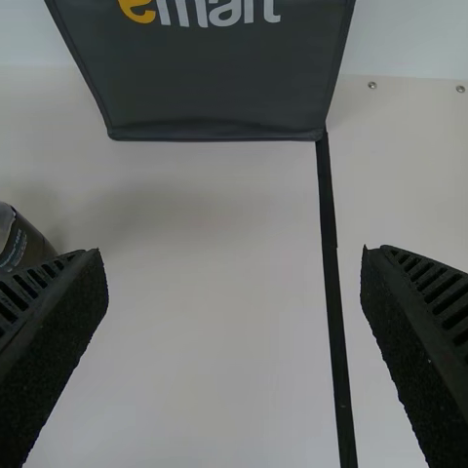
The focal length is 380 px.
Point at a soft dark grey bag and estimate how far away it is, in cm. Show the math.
Position in the image: (175, 68)
Edge pixels: (81, 70), (337, 70)
Apparent span = 337 - 81 = 256 px
Real span ≈ 28.8 cm
Depth = focal length * real span / apparent span = 380 * 28.8 / 256 = 42.8 cm
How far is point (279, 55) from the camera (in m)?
0.402
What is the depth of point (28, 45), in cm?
54.6
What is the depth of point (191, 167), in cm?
51.2
